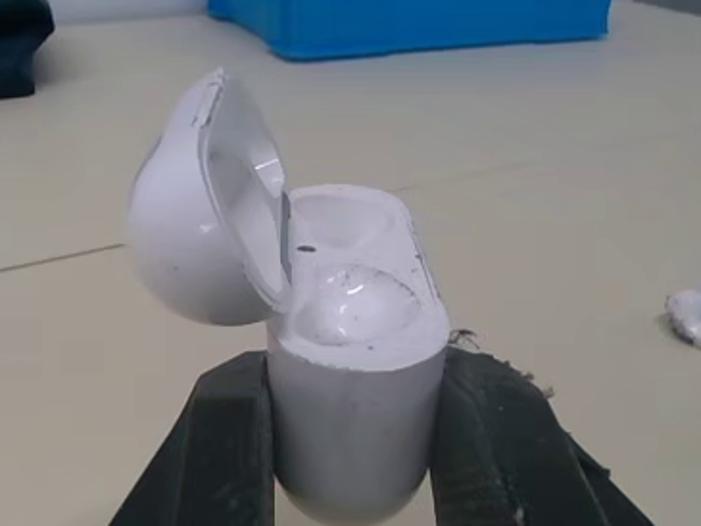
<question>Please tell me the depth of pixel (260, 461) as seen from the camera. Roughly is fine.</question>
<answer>Its depth is about 7 cm.</answer>
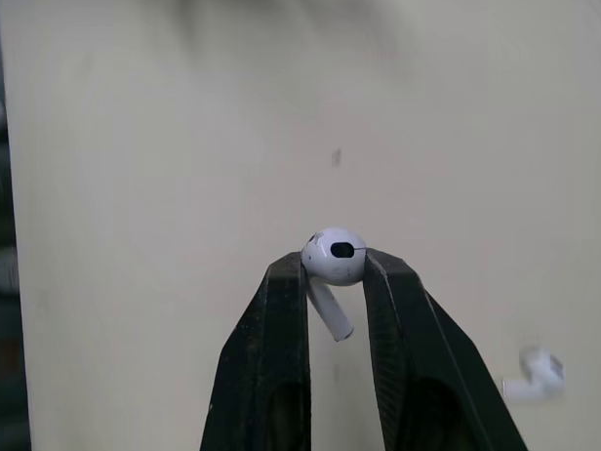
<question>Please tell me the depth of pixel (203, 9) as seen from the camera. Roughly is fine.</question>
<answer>Its depth is about 26 cm.</answer>
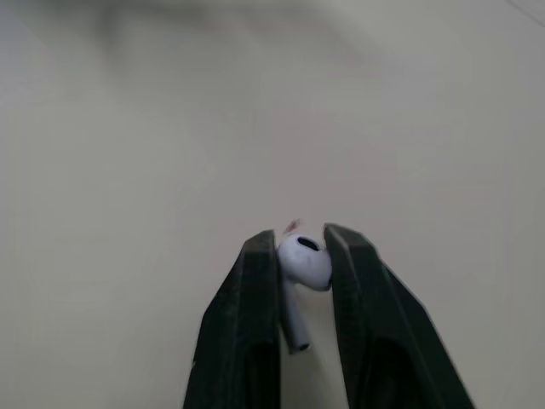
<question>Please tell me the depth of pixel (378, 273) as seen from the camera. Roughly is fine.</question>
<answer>Its depth is about 7 cm.</answer>
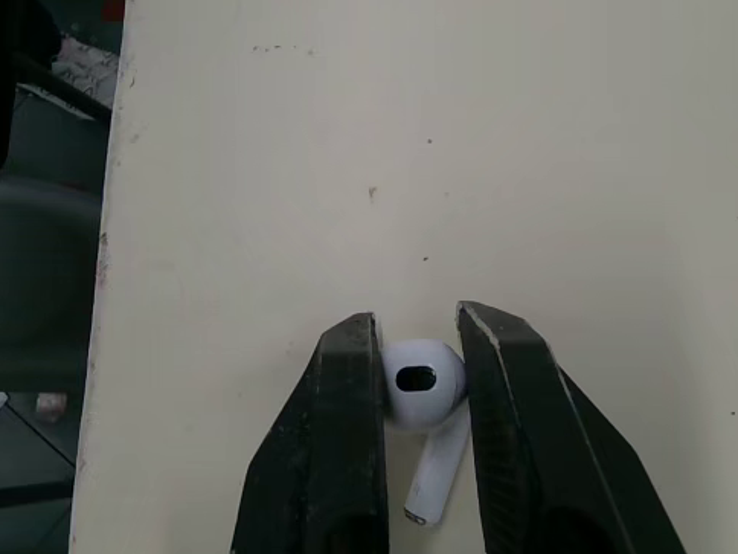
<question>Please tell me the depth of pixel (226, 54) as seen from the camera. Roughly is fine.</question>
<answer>Its depth is about 12 cm.</answer>
